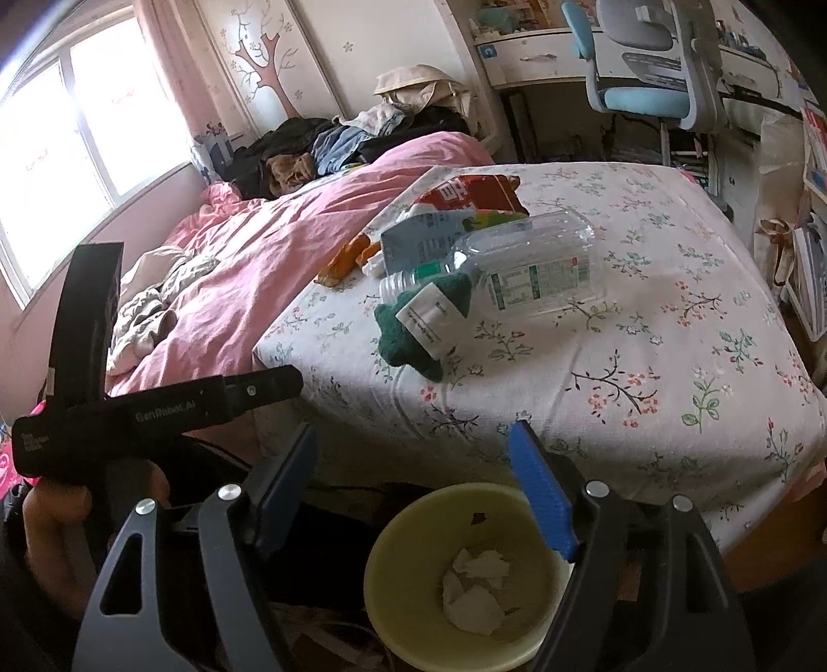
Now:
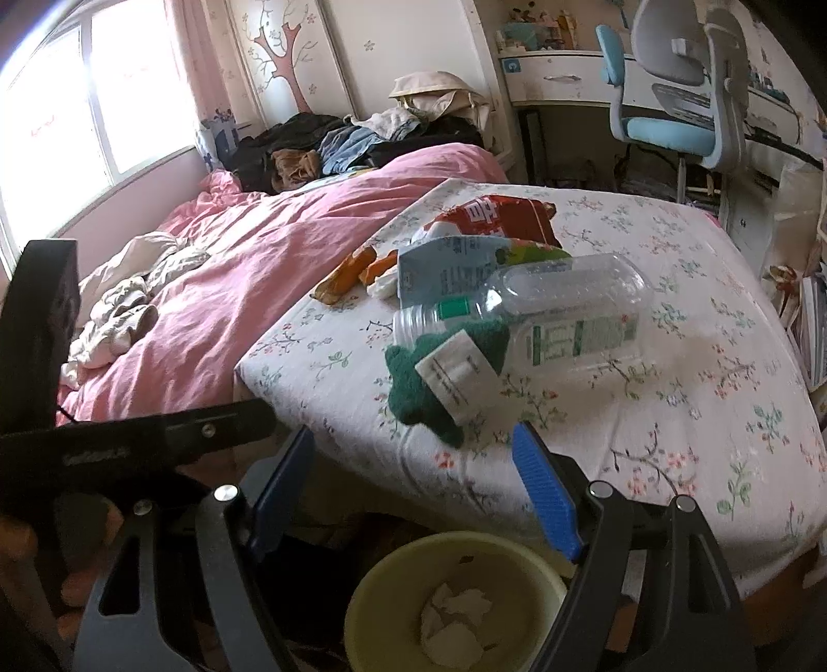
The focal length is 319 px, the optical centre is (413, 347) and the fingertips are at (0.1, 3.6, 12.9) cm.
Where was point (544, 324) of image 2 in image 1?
[500, 272]
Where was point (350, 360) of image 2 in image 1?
[351, 328]
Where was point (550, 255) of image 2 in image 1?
[509, 218]
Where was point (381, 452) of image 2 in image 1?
[378, 397]
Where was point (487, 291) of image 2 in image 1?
[453, 253]
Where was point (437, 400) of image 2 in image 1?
[415, 340]
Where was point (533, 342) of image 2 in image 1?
[494, 288]
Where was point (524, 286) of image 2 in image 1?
[483, 244]
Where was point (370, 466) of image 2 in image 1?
[373, 414]
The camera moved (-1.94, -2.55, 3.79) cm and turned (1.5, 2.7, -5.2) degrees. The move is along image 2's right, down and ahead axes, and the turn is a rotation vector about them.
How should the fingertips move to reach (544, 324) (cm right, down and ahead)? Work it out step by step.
Match in image 1: (500, 272)
Lens distortion: small
Corrected for the turn = (500, 272) rotated by (-1.5, -2.7, 5.2) degrees = (490, 289)
Shift in x = 490 - 544 = -54 px
Pixels from centre = 490 - 413 = 77 px
Depth = (focal length * move right - pixels from centre * move ahead) / shift = (319 * (-1.94) - 77 * 3.79) / (-54) = (-618.86 - 291.83) / (-54) = -910.69 / (-54) = 16.9 cm
Right of the camera ≈ 7.4 cm
Down from the camera ≈ -1.3 cm
Offset = (right, down, depth) - fingertips = (7.4, -1.3, 16.9) - (0.1, 3.6, 12.9) = (7.3, -4.9, 4.0) cm
Between the fingers? no
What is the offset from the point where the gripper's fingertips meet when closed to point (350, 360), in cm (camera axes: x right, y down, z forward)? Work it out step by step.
Match in image 1: (351, 328)
Lens distortion: small
Corrected for the turn = (351, 328) rotated by (-1.5, -2.7, 5.2) degrees = (337, 330)
Shift in y = 330 - 360 = -30 px
Pixels from centre = 330 - 347 = -17 px
Depth = (focal length * move down - pixels from centre * move ahead) / shift = (319 * (-2.55) - (-17) * 3.79) / (-30) = (-813.45 - (-64.43)) / (-30) = -749.02 / (-30) = 25.0 cm
Right of the camera = (x - centre x) * depth / focal length = (350 - 413) * 25.0 / 319 = -4.9 cm
Down from the camera = (y - centre y) * depth / focal length = (360 - 347) * 25.0 / 319 = 1.0 cm
Offset = (right, down, depth) - fingertips = (-4.9, 1.0, 25.0) - (0.1, 3.6, 12.9) = (-5.0, -2.6, 12.1) cm
Between the fingers? no
